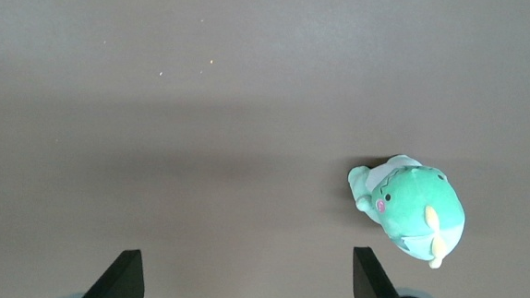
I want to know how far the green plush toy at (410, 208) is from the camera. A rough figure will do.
That's 41 cm.

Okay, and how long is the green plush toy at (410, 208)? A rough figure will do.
It measures roughly 15 cm.

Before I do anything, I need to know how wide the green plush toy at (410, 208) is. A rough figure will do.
10 cm wide.

